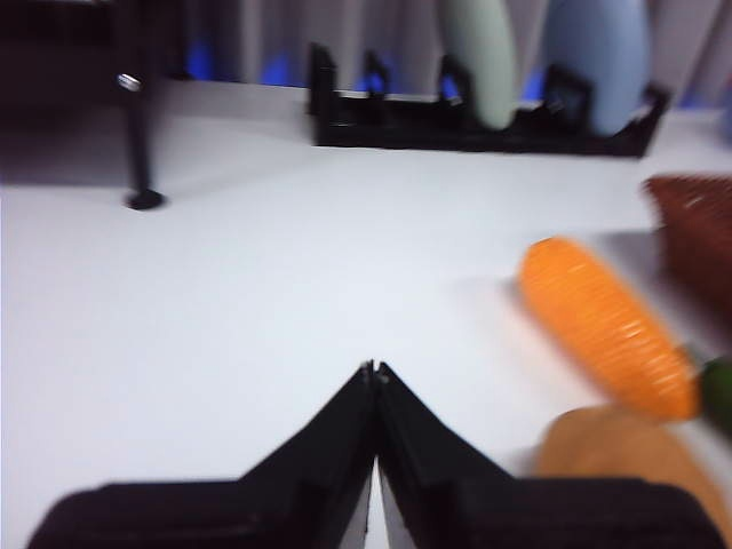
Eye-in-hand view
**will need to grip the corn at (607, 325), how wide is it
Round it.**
5 cm.

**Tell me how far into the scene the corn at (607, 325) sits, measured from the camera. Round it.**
28 cm.

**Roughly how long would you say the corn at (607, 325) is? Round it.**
13 cm.

